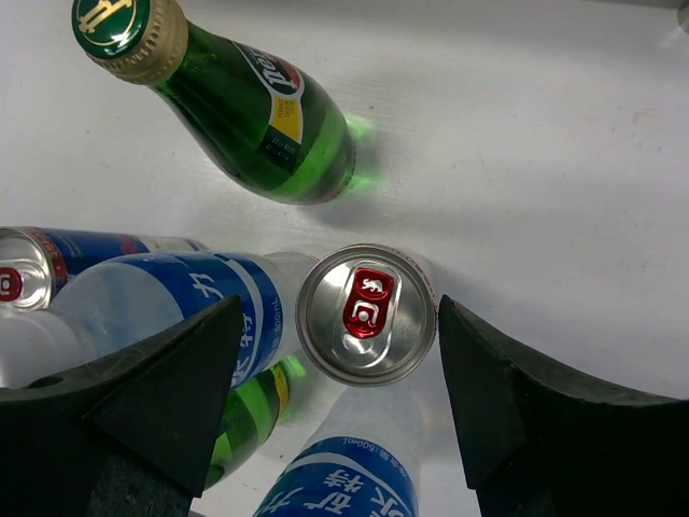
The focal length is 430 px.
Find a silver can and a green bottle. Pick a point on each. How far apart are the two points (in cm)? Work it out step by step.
Silver can: at (367, 318), depth ≈ 15.0 cm
Green bottle: at (254, 406), depth ≈ 23.7 cm
Gap in the image plane ≈ 8.7 cm
Depth gap = 23.7 - 15.0 = 8.7 cm
Distance = √(gap in the image plane² + depth gap²) = √(8.7² + 8.7²) = 12.3 cm
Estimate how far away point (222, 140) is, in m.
0.17
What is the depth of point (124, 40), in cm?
11.1
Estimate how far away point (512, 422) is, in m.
0.08
